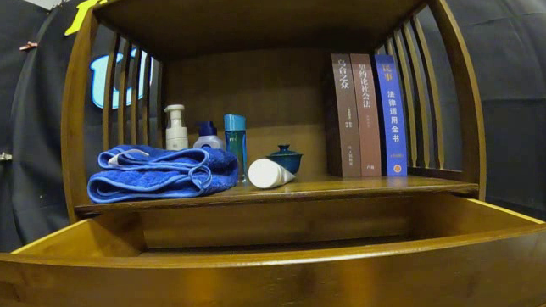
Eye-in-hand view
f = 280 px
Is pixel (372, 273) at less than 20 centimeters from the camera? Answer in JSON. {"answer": true}
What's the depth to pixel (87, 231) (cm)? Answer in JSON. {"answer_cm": 28.2}
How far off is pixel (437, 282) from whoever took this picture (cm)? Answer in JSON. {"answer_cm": 11.9}
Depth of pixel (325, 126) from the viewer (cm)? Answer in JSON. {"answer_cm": 63.3}
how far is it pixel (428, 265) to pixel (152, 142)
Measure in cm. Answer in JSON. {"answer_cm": 61.5}
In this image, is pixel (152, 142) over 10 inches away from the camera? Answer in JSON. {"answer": true}
